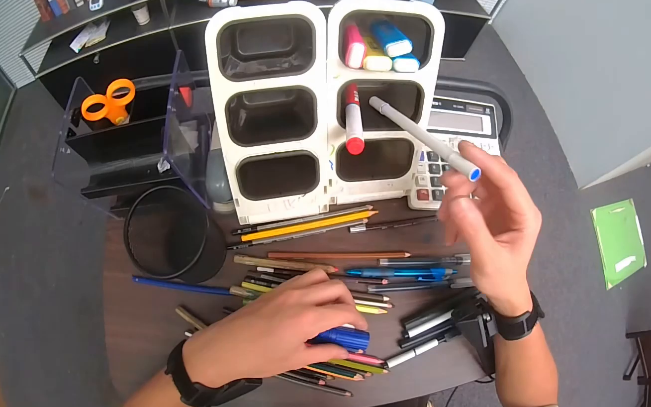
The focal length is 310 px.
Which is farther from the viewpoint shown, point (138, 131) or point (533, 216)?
point (138, 131)

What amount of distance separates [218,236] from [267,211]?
0.069 meters

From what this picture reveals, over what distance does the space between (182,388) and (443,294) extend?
31.1cm

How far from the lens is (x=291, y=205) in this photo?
343 millimetres

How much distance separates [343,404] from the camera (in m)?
0.311

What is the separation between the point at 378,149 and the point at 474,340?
10.30 inches

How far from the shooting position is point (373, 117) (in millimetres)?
310

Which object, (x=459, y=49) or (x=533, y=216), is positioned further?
(x=459, y=49)

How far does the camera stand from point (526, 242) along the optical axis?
0.217 m

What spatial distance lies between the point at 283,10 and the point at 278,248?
25.0 cm

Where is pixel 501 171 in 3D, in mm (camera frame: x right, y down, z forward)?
(133, -23, 204)

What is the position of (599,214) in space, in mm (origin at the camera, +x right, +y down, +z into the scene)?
(1568, 95, 1245)

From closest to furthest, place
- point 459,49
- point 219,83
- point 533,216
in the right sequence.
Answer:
point 533,216 → point 219,83 → point 459,49

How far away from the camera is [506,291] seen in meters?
0.235

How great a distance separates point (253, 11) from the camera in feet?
0.696

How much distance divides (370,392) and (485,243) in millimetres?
232

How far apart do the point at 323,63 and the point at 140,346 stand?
360 millimetres

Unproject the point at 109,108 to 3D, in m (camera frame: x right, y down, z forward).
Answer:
(-0.205, -0.084, 0.225)

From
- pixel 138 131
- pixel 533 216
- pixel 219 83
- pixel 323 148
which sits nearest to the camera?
pixel 533 216

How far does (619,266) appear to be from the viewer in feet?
3.847

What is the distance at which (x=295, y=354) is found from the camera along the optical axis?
258 mm

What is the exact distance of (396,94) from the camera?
0.337m

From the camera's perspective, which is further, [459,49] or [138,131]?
[459,49]
